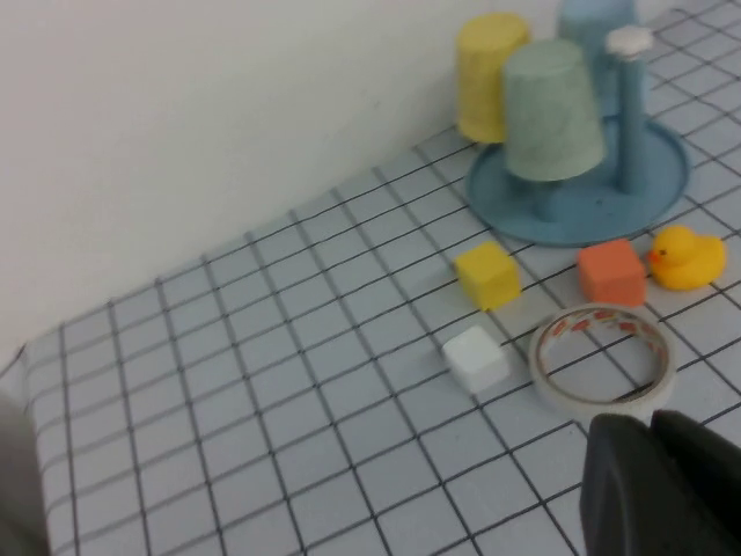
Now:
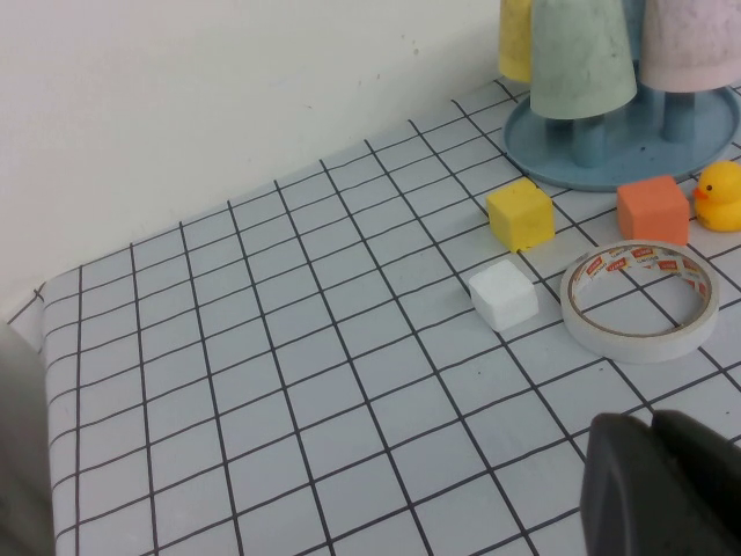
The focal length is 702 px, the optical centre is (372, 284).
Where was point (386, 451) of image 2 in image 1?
[372, 517]
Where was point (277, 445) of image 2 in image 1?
[268, 512]
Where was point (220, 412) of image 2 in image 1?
[211, 478]
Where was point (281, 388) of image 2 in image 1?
[269, 453]
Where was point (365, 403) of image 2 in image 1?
[350, 468]
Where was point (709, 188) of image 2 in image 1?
[662, 252]
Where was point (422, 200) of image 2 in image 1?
[392, 255]
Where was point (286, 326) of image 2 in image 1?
[269, 388]
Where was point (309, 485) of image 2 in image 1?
[301, 552]
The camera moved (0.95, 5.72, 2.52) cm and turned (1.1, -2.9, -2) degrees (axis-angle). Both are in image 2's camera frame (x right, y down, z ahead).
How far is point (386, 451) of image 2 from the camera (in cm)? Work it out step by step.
Same point in image 1: (372, 517)
Lens distortion: small
Corrected for the turn = (372, 517) rotated by (-1.1, 2.9, 2) degrees = (399, 533)
Disparity in y = 533 - 451 = 82 px
Pixels from centre = 533 - 284 = 249 px
Depth = (focal length * move down - pixels from centre * move ahead) / disparity = (702 * 5.72 - 249 * 2.52) / 82 = (4015.44 - 627.48) / 82 = 3387.96 / 82 = 41.3 cm
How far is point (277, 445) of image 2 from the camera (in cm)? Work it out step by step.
Same point in image 1: (268, 512)
Lens distortion: small
Corrected for the turn = (268, 512) rotated by (-1.1, 2.9, 2) degrees = (295, 522)
Disparity in y = 522 - 445 = 77 px
Pixels from centre = 522 - 284 = 238 px
Depth = (focal length * move down - pixels from centre * move ahead) / disparity = (702 * 5.72 - 238 * 2.52) / 77 = (4015.44 - 599.76) / 77 = 3415.68 / 77 = 44.4 cm
